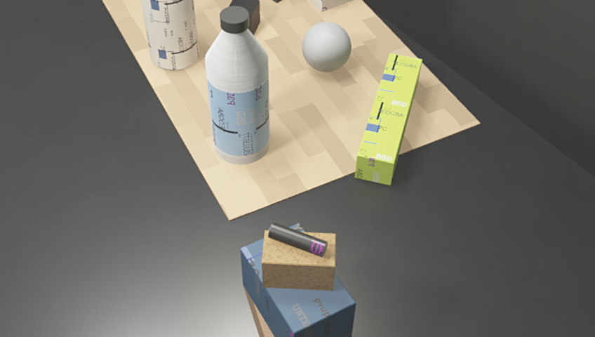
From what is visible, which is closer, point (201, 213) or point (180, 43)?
point (201, 213)

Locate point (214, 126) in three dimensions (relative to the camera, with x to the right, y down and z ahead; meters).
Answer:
(-0.096, -0.049, 0.859)

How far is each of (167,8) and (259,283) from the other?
41.1 centimetres

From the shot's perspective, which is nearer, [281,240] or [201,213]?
[281,240]

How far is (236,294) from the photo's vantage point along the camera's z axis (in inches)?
30.21

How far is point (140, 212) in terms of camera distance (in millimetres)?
838

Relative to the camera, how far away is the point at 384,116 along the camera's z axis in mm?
888

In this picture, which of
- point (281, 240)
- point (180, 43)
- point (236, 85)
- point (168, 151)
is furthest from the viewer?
point (180, 43)

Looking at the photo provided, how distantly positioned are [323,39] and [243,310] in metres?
0.376

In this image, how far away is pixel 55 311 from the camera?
0.751 m

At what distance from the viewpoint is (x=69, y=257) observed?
2.610 ft

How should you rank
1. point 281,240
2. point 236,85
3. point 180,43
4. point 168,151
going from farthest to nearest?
point 180,43 → point 168,151 → point 236,85 → point 281,240

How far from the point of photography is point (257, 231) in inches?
32.37

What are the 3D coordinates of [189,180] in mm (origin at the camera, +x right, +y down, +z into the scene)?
(-126, 14, 870)

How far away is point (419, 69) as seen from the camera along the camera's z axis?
947 mm

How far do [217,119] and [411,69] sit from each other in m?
0.266

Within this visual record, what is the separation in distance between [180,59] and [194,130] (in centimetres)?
11.7

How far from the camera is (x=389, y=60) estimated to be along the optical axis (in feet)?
3.141

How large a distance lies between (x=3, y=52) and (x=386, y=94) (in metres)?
0.527

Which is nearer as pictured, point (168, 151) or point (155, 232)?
point (155, 232)

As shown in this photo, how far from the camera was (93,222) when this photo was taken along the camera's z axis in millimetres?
828

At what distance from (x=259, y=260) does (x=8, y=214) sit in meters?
0.330

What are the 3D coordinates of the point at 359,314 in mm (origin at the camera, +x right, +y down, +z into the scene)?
(63, 147, 754)
